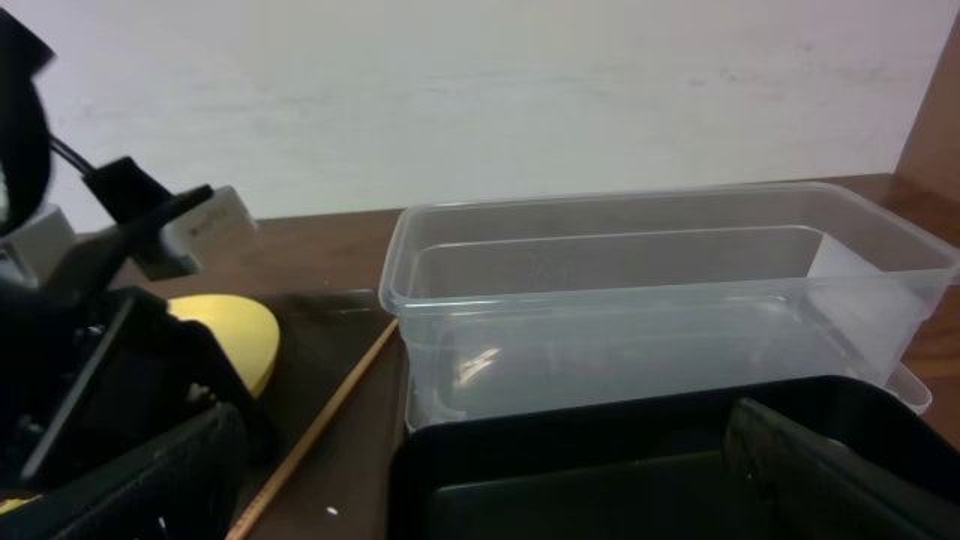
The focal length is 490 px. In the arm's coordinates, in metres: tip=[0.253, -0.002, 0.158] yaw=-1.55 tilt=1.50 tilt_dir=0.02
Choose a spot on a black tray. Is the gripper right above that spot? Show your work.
Black tray: at (605, 471)
Where the gripper would land: below the image
Offset right in the image ≈ 0.057 m
Offset up in the image ≈ 0.116 m
Image right, in the arm's axes = (cos(yaw), sin(yaw)) = (cos(-1.55), sin(-1.55)) = (0.021, -1.000)
Image up, in the arm's axes = (-sin(yaw), cos(yaw)) = (1.000, 0.021)
Move = offset right × image right + offset up × image up = 0.057 × (0.021, -1.000) + 0.116 × (1.000, 0.021) = (0.117, -0.055) m
New position = tip + move = (0.253, -0.002) + (0.117, -0.055) = (0.370, -0.057) m
Length of the move = √(0.117² + (-0.055)²) = 0.129 m
Lined up (within 0.02 m)? 0.129 ≥ 0.02, so no
